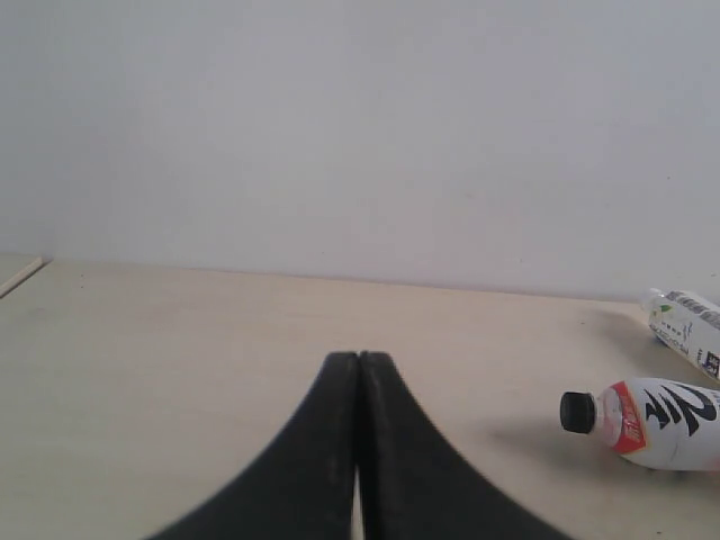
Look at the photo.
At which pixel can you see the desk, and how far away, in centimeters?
(169,338), 56.7cm
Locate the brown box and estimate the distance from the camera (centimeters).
Not found.
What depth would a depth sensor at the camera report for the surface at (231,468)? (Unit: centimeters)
41.0
